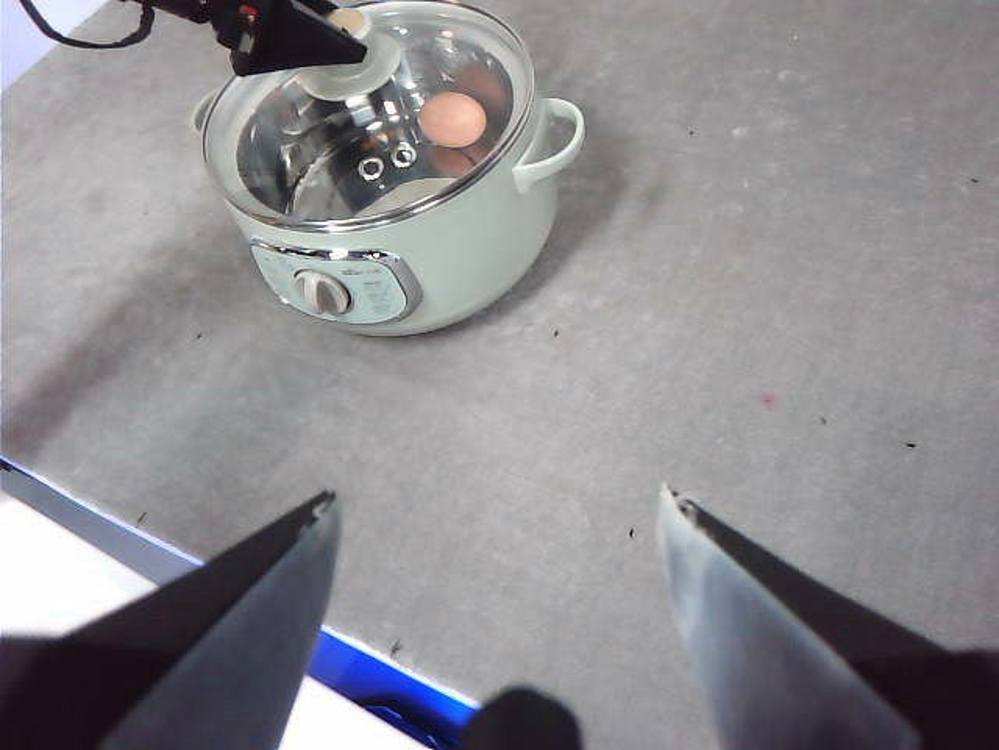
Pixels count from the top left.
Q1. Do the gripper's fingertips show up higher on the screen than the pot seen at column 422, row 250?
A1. no

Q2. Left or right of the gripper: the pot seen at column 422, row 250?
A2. left

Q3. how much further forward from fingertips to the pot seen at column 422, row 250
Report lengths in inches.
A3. 13.3 inches

